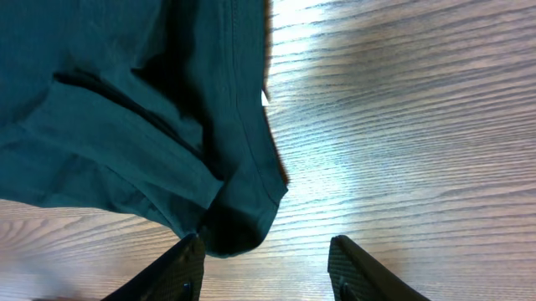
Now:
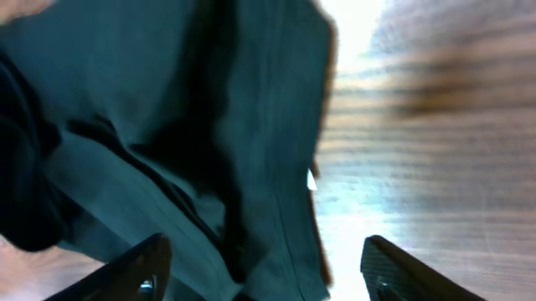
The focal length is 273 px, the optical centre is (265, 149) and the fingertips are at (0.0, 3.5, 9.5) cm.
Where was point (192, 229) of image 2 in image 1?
[178, 148]
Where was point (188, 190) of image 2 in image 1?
[172, 116]
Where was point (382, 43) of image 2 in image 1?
out of view
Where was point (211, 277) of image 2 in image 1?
[197, 183]
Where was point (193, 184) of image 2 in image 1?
[177, 107]
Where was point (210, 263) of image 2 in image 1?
[196, 173]
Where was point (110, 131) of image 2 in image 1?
[93, 81]
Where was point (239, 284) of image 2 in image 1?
[221, 181]
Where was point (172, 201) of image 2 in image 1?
[159, 129]
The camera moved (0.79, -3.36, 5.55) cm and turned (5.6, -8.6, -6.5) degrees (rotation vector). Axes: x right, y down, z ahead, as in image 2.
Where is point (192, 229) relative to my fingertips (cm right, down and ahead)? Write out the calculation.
Match in image 1: (178, 148)
Lens distortion: small
Corrected for the turn = (178, 148) rotated by (-5.6, 8.6, 6.5) degrees = (220, 167)
Shift in y = 167 - 229 = -62 px
Pixels from centre = 167 - 149 = 18 px
Depth = (focal length · move down - pixels from centre · move ahead) / shift = (273 · (-3.36) - 18 · 5.55) / (-62) = (-917.28 - 99.9) / (-62) = -1017.18 / (-62) = 16.4 cm
Right of the camera = (x - centre x) · depth / focal length = (192 - 265) · 16.4 / 273 = -4.4 cm
Down from the camera = (y - centre y) · depth / focal length = (229 - 149) · 16.4 / 273 = 4.8 cm
Offset = (right, down, depth) - fingertips = (-4.4, 4.8, 16.4) - (0.0, 3.5, 9.5) = (-4.4, 1.3, 6.9) cm
Between the fingers? no
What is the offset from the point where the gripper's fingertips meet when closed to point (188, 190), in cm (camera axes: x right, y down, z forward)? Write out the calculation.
Match in image 1: (172, 116)
Lens distortion: small
Corrected for the turn = (172, 116) rotated by (-5.6, 8.6, 6.5) degrees = (219, 136)
Shift in y = 136 - 190 = -54 px
Pixels from centre = 136 - 149 = -13 px
Depth = (focal length · move down - pixels from centre · move ahead) / shift = (273 · (-3.36) - (-13) · 5.55) / (-54) = (-917.28 - (-72.15)) / (-54) = -845.13 / (-54) = 15.7 cm
Right of the camera = (x - centre x) · depth / focal length = (188 - 265) · 15.7 / 273 = -4.4 cm
Down from the camera = (y - centre y) · depth / focal length = (190 - 149) · 15.7 / 273 = 2.4 cm
Offset = (right, down, depth) - fingertips = (-4.4, 2.4, 15.7) - (0.0, 3.5, 9.5) = (-4.4, -1.1, 6.2) cm
Between the fingers? no
